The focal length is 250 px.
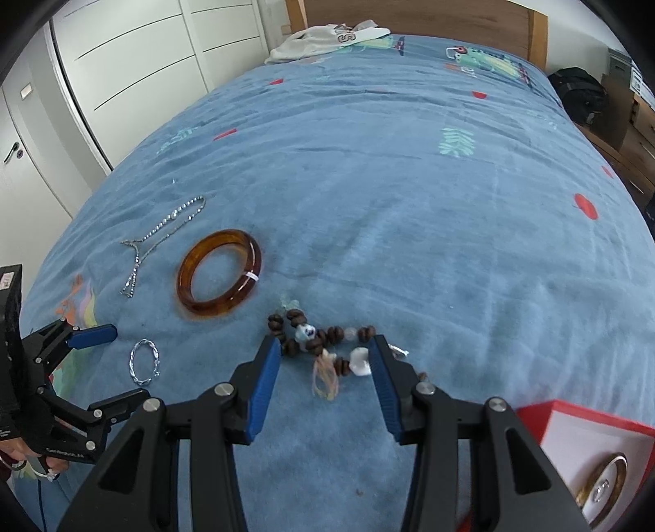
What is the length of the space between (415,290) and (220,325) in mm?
132

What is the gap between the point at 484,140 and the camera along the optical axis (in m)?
0.259

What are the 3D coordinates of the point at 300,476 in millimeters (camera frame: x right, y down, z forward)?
(-12, 107, 102)

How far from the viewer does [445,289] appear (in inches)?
5.89

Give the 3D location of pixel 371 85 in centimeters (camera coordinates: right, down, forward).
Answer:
(10.1, -40.3, 41.2)

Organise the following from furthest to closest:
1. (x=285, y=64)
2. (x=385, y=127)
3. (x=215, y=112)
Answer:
1. (x=285, y=64)
2. (x=215, y=112)
3. (x=385, y=127)

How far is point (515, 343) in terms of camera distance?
120 millimetres

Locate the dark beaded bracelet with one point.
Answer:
(336, 334)

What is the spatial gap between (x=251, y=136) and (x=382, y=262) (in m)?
0.287

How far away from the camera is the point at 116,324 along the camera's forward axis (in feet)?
0.586

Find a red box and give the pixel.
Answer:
(573,413)

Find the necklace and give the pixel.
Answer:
(163, 233)

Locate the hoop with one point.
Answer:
(132, 364)

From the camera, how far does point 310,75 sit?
537mm

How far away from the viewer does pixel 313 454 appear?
0.108 m

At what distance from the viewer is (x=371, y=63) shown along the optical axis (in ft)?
1.892

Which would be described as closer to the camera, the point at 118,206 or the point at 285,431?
the point at 285,431

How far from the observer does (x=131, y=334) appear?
0.562 feet

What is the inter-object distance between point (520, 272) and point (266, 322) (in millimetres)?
187

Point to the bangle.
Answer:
(215, 308)

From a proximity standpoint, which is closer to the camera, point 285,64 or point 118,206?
point 118,206

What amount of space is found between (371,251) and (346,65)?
0.760 meters
